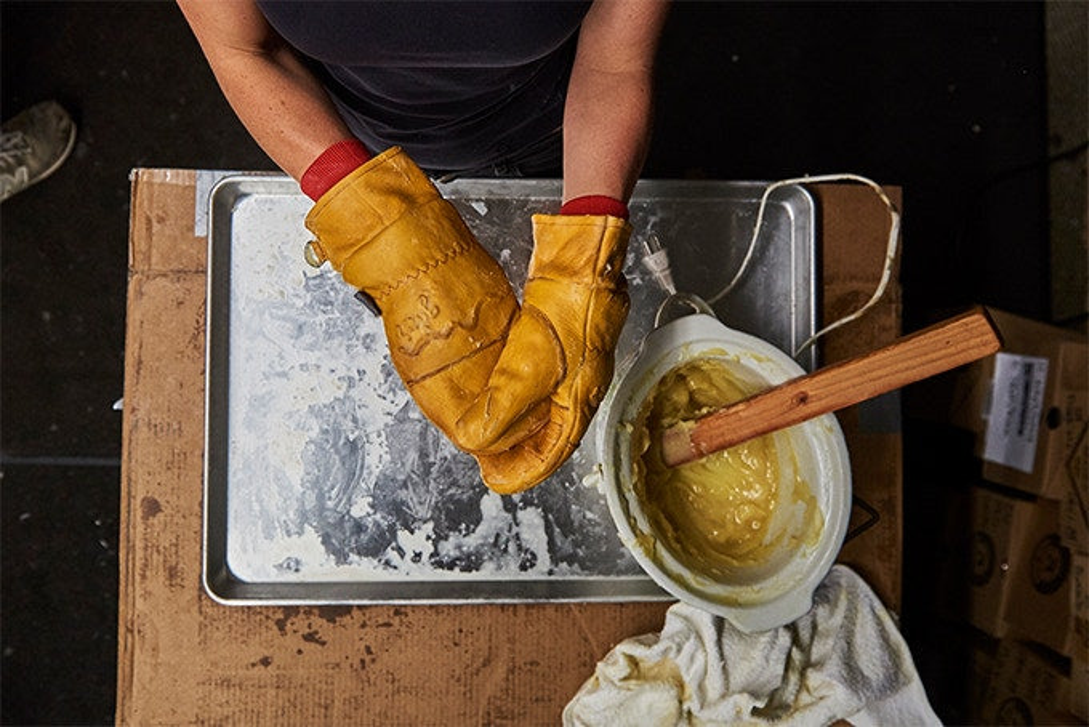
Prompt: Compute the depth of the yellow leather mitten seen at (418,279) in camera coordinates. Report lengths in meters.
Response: 1.026 meters.

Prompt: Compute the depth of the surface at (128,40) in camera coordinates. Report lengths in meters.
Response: 1.843 meters.

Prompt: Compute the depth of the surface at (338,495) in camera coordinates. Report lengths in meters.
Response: 1.254 meters.

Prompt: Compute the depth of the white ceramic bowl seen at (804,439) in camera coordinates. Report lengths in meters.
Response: 1.186 meters.

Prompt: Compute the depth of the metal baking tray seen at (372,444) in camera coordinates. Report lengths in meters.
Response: 1.259 meters.

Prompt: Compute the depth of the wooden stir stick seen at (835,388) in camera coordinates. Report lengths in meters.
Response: 1.049 meters.

